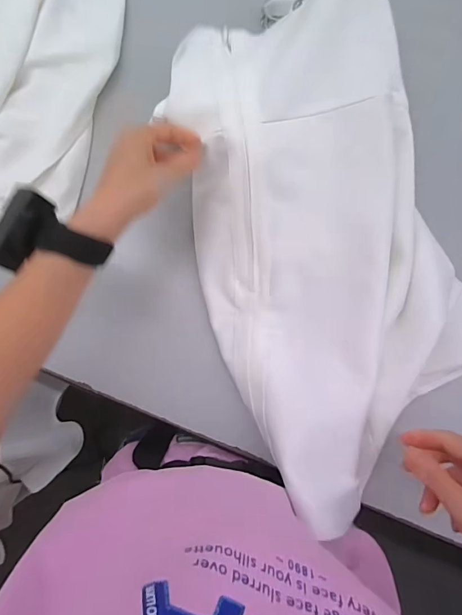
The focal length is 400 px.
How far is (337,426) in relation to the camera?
39.1cm

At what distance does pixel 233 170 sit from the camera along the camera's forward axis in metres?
0.40

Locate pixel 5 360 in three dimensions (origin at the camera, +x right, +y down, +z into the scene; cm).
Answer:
(-16.6, 3.6, 29.4)

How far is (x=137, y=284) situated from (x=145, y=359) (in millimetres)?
89

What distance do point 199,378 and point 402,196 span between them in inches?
11.80

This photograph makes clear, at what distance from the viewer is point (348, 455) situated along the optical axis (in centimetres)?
38.7

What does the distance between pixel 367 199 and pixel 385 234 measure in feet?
0.13

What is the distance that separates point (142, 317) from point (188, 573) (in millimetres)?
298

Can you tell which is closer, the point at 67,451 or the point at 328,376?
the point at 328,376

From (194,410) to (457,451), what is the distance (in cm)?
25.6

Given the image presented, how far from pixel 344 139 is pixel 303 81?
0.07m

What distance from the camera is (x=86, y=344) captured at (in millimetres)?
452

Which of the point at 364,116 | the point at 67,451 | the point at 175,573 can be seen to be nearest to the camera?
the point at 175,573

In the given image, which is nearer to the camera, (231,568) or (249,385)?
(231,568)

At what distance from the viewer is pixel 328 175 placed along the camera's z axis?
0.40 meters

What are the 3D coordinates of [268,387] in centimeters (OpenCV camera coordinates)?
(3.6, 7.6, 40.9)

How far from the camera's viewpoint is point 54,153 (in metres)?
0.46

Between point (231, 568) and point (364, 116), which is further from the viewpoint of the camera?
point (364, 116)

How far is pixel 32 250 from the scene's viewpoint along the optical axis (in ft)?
1.01

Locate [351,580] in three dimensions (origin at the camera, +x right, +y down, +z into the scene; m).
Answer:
(0.075, 0.166, 0.270)

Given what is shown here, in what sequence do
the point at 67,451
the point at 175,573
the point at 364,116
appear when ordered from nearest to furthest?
the point at 175,573 → the point at 364,116 → the point at 67,451

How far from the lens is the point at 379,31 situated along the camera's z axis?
374 millimetres

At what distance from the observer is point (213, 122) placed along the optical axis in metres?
0.39
